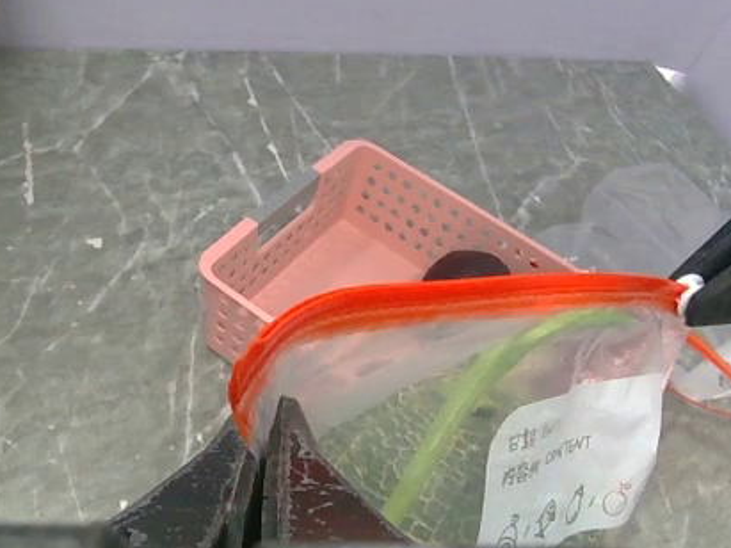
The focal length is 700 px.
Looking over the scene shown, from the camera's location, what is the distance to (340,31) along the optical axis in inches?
31.79

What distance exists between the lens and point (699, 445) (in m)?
0.573

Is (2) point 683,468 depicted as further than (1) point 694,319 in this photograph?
Yes

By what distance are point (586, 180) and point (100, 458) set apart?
0.586 meters

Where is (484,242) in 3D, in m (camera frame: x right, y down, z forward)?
(0.093, -0.024, 0.568)

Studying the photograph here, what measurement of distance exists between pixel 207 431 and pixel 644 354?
294 millimetres

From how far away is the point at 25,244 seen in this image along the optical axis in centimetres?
51.8

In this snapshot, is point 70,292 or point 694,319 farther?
point 70,292

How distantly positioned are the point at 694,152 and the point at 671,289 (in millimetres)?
691

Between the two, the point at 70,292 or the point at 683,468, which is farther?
the point at 683,468

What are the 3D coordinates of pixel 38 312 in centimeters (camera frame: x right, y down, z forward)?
(-23.6, 2.7, 48.1)

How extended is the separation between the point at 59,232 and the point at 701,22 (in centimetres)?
87.3

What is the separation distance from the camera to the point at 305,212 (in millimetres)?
551

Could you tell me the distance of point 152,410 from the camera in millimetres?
456

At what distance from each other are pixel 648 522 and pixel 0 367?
47.0cm

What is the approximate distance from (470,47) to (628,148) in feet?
0.741

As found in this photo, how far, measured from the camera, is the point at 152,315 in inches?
19.98

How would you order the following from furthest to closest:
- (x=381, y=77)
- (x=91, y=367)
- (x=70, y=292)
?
(x=381, y=77)
(x=70, y=292)
(x=91, y=367)

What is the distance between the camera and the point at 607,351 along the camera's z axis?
0.252 meters

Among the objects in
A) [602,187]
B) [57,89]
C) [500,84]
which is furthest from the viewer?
[500,84]

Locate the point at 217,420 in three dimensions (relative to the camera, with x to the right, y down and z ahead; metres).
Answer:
(-0.101, 0.101, 0.465)

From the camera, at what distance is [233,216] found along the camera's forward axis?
0.600 meters

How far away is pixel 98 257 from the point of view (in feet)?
1.736
